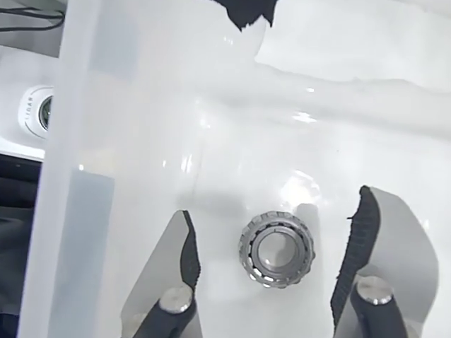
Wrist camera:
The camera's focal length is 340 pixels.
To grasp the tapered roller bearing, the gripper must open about 0.036 metres.
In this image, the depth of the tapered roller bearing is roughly 0.167 metres.
